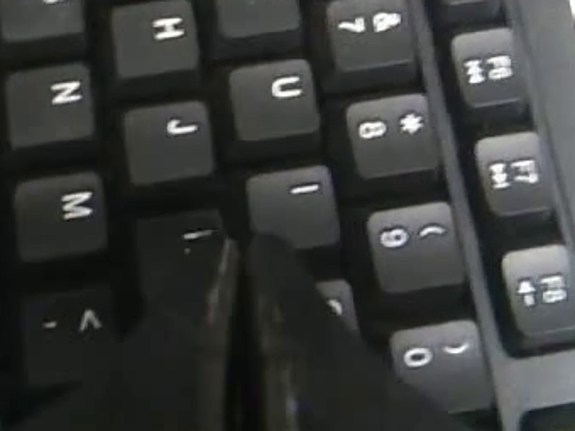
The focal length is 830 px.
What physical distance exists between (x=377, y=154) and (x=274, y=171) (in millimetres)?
18

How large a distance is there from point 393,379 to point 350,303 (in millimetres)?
58

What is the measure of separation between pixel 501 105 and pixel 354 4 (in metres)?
0.031

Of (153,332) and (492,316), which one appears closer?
(153,332)

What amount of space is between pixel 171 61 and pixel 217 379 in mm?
76

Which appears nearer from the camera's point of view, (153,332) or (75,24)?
(153,332)

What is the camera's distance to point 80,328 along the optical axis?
0.135 metres

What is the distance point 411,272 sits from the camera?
0.142m

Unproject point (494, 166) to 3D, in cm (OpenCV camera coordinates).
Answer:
(3.5, -0.9, 14.5)

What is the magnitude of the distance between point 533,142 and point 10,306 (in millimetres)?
91

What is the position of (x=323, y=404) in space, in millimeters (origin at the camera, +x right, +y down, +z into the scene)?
(3, 16, 75)

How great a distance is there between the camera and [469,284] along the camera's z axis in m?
0.144

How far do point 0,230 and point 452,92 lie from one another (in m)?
0.081

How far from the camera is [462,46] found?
14.7cm

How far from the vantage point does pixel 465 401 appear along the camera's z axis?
14.1cm

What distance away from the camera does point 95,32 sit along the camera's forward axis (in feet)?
0.468

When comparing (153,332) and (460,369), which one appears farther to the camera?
(460,369)

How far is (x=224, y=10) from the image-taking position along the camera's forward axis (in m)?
0.144

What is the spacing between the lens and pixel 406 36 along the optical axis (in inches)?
5.76

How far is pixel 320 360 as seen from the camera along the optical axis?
0.275ft

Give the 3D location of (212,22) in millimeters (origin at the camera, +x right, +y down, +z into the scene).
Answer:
(-13, -34, 144)
